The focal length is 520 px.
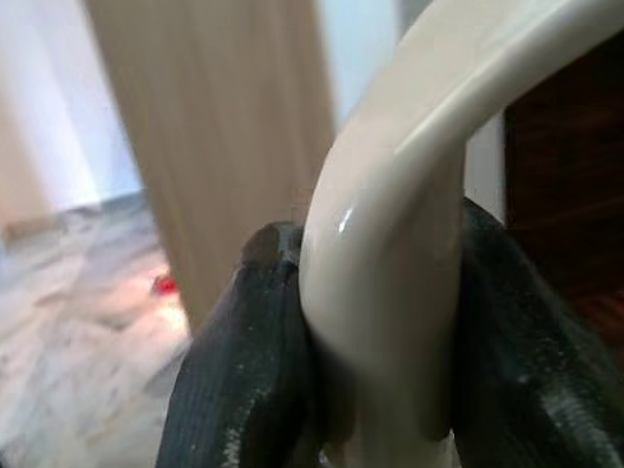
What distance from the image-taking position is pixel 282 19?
3.443 ft

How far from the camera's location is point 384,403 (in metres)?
0.067

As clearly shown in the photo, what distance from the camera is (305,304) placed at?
63 millimetres

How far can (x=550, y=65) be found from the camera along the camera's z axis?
0.084 m

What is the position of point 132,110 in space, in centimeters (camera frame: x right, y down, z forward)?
(-36.5, -25.2, 104.6)

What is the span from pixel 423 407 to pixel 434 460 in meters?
0.015

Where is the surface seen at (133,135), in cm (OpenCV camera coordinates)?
(-36.9, -20.3, 106.4)

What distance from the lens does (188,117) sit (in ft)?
3.515

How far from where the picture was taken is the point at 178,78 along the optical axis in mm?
1040

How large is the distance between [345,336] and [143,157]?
3.601 feet

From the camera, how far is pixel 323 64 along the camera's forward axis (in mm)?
1102

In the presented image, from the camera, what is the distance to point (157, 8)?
991 mm

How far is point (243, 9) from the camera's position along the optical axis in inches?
40.38

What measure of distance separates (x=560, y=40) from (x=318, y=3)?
41.70 inches

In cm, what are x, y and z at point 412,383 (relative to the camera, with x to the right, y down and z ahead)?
(1.3, 1.9, 6.5)
